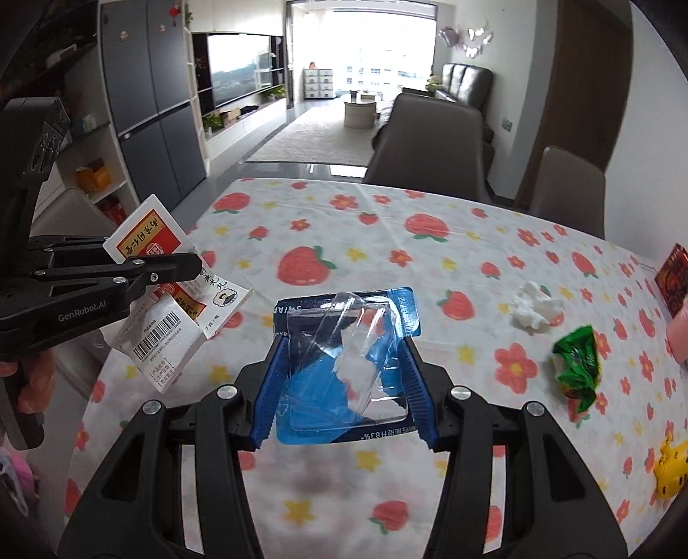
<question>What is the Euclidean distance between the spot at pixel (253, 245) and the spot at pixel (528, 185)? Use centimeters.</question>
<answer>Straight line: 233.6 centimeters.</answer>
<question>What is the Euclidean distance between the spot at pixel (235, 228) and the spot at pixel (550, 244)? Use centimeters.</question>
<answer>Straight line: 61.9 centimeters.</answer>
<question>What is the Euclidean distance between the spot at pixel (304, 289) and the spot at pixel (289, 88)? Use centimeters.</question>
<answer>Straight line: 517.0 centimeters.</answer>
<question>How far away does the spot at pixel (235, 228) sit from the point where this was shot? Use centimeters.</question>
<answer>I'd estimate 42.8 centimeters.</answer>
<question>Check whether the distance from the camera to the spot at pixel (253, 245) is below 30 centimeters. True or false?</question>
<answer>False</answer>
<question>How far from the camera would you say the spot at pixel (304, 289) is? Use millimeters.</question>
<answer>Depth: 340 millimeters.</answer>
